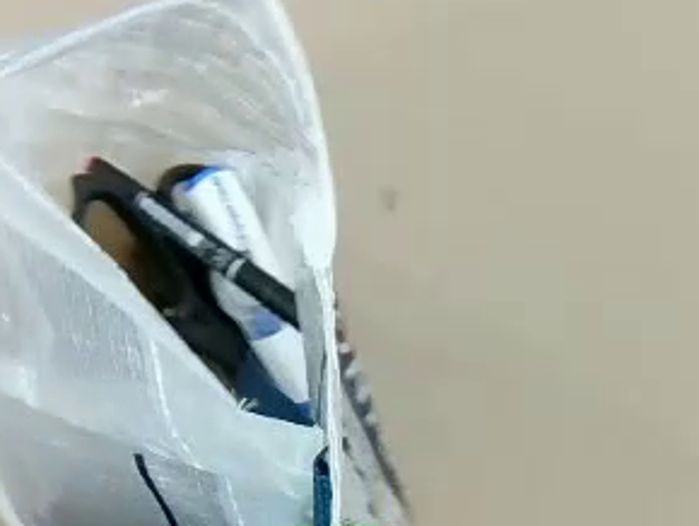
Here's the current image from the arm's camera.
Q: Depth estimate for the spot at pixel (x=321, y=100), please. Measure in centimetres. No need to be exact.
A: 44 centimetres or so.
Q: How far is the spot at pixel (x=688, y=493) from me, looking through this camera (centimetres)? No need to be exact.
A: 50 centimetres or so.
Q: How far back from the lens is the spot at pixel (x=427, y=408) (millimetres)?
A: Close to 461 millimetres.
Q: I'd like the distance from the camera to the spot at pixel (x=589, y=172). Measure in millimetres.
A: Roughly 470 millimetres from the viewpoint.
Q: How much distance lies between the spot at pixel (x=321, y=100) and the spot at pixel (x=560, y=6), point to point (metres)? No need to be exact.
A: Around 0.14 metres.
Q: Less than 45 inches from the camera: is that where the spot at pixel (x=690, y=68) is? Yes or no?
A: Yes.
